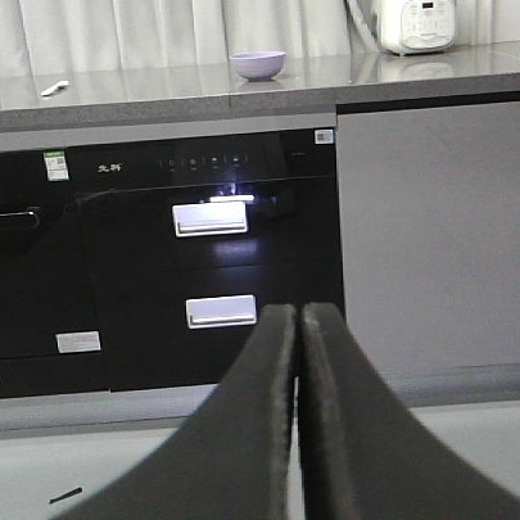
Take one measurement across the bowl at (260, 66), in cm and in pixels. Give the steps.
Real size: about 11.3 cm
Opposite edges: (234, 66), (283, 66)
Size in the image = 283 - 234 = 49 px
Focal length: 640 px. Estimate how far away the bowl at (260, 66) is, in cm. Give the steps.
Depth = focal length * real size / size in the image = 640 * 11.3 / 49 = 147.6 cm
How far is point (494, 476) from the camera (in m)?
1.371
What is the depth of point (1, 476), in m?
1.491
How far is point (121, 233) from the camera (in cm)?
145.7
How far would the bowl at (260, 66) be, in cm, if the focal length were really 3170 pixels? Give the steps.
Depth = focal length * real size / size in the image = 3170 * 11.3 / 49 = 731.0 cm
